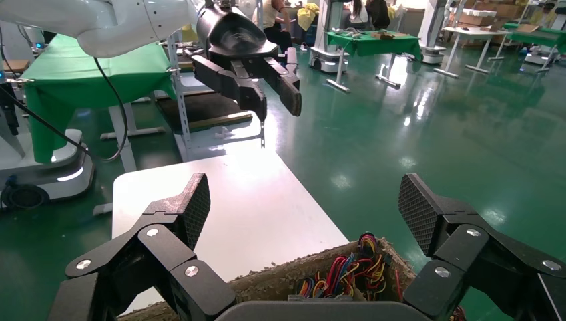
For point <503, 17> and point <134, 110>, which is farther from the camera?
point <503, 17>
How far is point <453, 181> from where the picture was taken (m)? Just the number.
2.32
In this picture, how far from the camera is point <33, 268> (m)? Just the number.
1.52
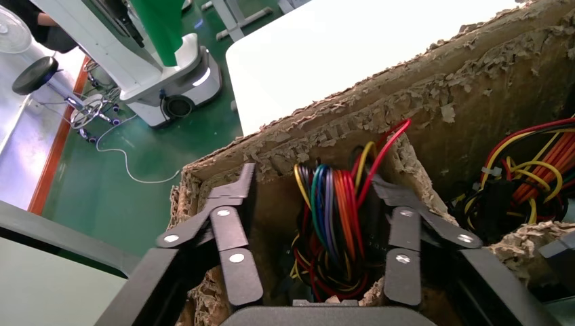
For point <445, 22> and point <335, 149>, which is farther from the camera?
point <445, 22>
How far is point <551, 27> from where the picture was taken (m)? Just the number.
0.15
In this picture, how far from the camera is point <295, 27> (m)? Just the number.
0.81
